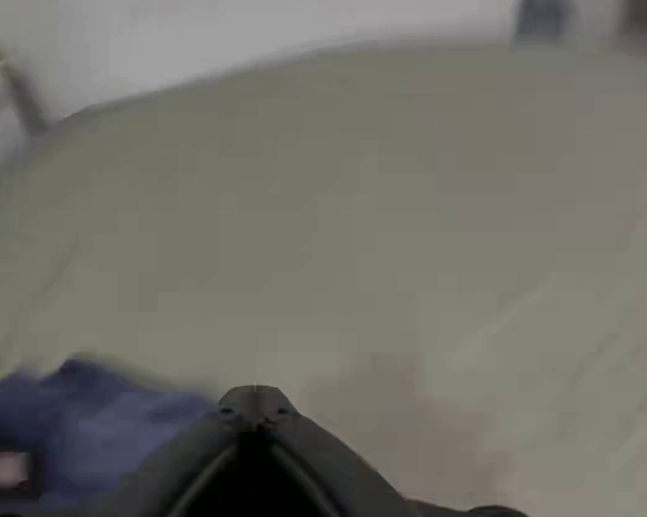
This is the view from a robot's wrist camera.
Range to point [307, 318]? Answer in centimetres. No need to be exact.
~27 centimetres
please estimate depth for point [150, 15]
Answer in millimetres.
~843 millimetres
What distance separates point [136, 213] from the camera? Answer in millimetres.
~394 millimetres
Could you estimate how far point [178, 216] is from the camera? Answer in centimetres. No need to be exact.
~38 centimetres
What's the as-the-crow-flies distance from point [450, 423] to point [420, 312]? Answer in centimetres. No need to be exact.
~9 centimetres
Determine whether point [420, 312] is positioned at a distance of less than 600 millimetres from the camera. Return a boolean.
true
